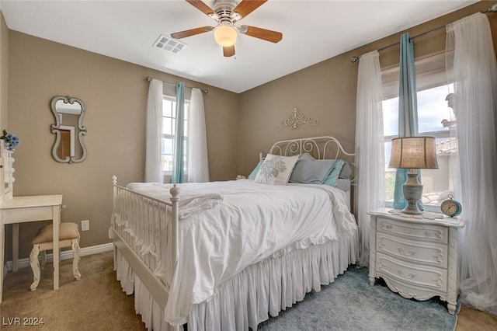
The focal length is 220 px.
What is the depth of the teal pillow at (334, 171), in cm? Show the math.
Endpoints: (343, 160), (328, 185)
Actual size ≈ 33.7 cm
Apparent size = sqrt((343 - 328)^2 + (185 - 160)^2) = 29 px
Distance = focal length * actual size / apparent size = 220 * 33.7 / 29 = 255.7 cm
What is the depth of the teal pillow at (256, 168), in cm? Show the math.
Endpoints: (261, 159), (251, 179)
Actual size ≈ 35.8 cm
Apparent size = sqrt((261 - 251)^2 + (179 - 159)^2) = 22 px
Distance = focal length * actual size / apparent size = 220 * 35.8 / 22 = 358.0 cm
